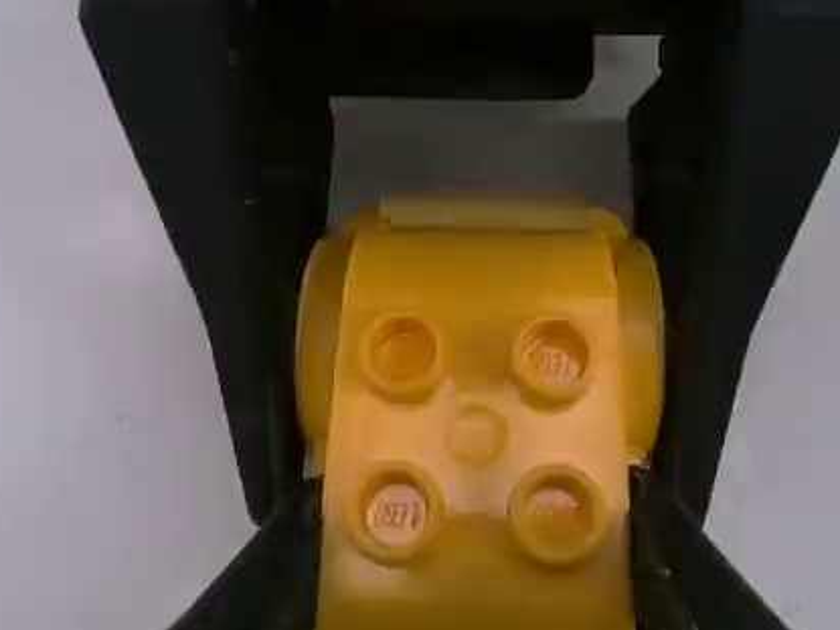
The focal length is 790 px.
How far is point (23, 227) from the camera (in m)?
0.158
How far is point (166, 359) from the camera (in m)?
0.147
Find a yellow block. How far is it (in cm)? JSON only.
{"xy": [480, 339], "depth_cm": 9.2}
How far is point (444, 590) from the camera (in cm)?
8.1
